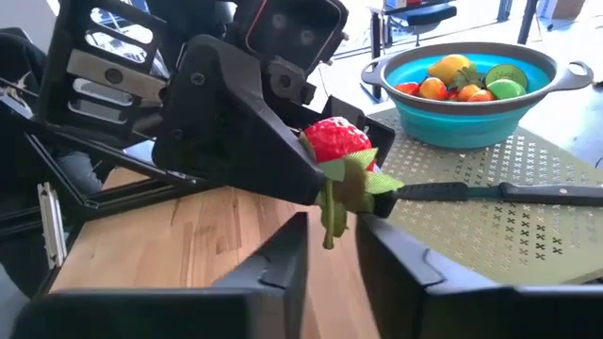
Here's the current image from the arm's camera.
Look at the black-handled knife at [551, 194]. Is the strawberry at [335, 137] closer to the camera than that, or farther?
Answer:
Closer.
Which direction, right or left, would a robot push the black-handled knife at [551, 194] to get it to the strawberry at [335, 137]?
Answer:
Left.
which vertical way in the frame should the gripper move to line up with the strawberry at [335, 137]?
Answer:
Up.
